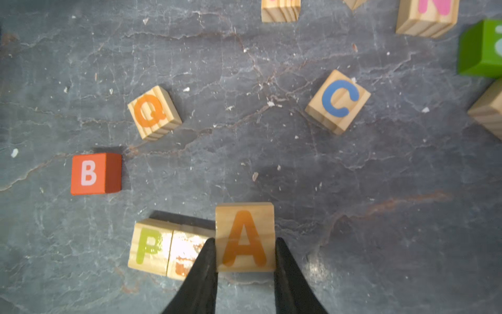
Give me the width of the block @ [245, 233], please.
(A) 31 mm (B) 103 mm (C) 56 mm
(A) 31 mm

